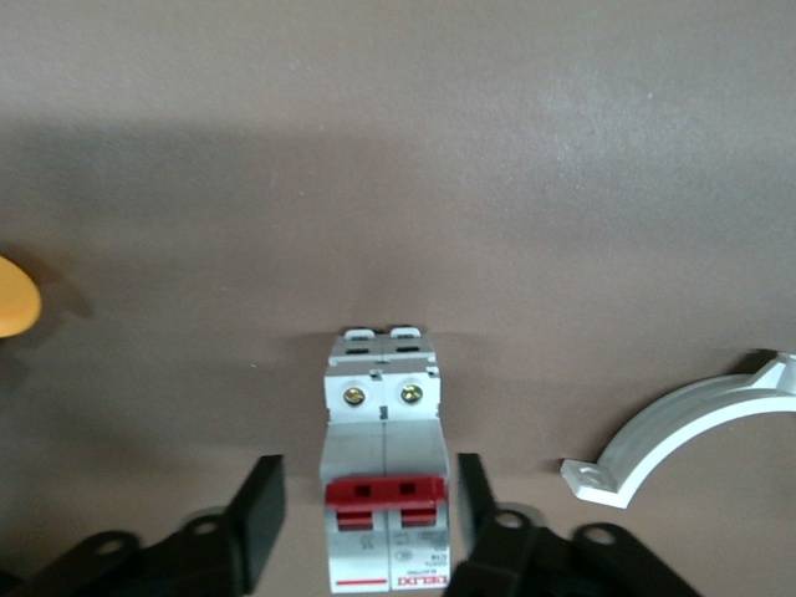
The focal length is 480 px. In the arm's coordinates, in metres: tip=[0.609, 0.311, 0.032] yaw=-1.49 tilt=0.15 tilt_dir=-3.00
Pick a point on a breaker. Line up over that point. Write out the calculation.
Breaker: pixel (383, 498)
Where the gripper would land: (369, 475)
Gap right in the image ≈ 0.006 m
Gap up in the image ≈ 0.017 m (as if seen from straight overhead; perspective puts the point's pixel below the landing spot)
Image right, in the arm's axes = (cos(yaw), sin(yaw)) = (cos(-1.49), sin(-1.49)) = (0.081, -0.997)
Image up, in the arm's axes = (-sin(yaw), cos(yaw)) = (0.997, 0.081)
Move = gap right × image right + gap up × image up = 0.006 × (0.081, -0.997) + 0.017 × (0.997, 0.081) = (0.017, -0.005) m
Target = tip + move = (0.609, 0.311) + (0.017, -0.005) = (0.626, 0.306) m
Length of the move = √(0.017² + (-0.005)²) = 0.018 m
Lined up already (within 0.02 m)? 0.018 < 0.02, so yes
